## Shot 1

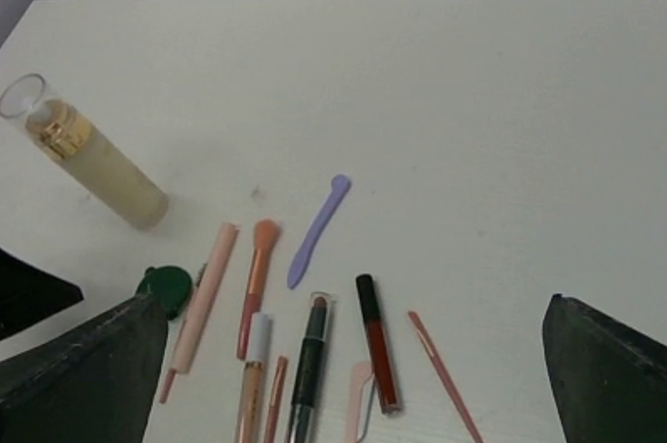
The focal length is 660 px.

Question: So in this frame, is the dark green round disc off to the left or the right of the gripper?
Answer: Left.

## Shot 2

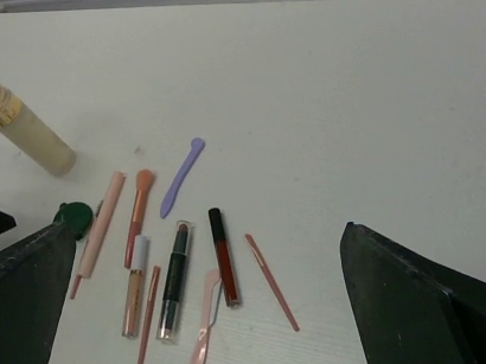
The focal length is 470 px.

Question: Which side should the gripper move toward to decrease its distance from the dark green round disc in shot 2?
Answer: Left.

